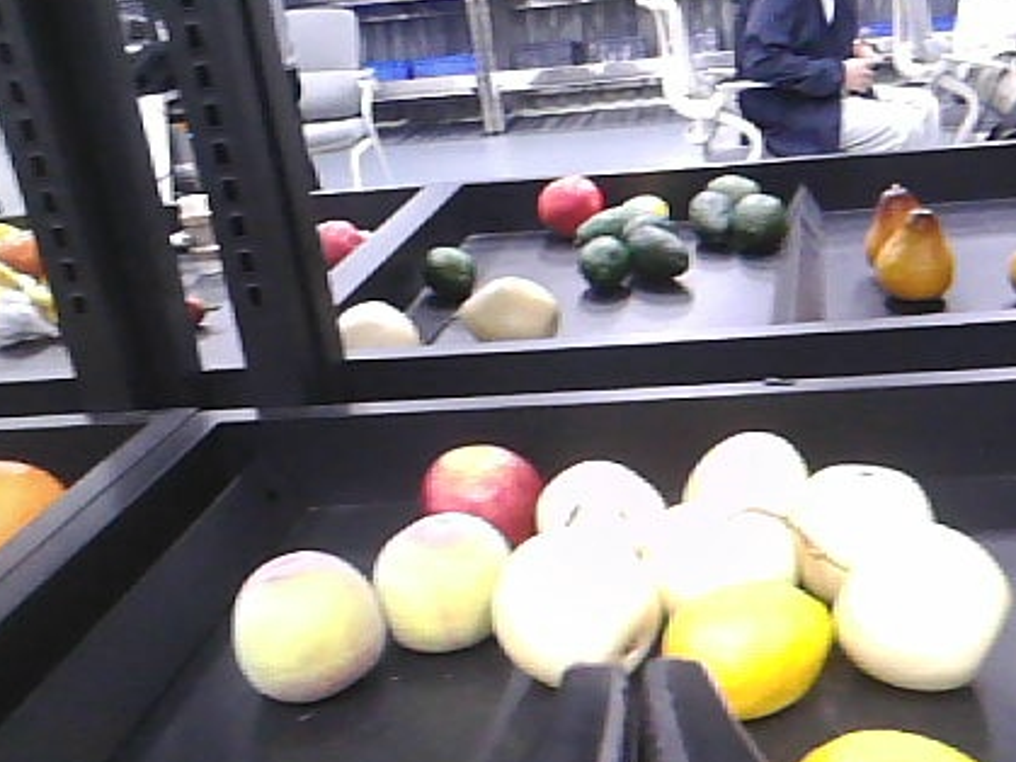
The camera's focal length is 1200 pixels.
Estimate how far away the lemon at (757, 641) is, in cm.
57.0
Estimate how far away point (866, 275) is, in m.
1.278
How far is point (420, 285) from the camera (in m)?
1.360
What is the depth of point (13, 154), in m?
0.825
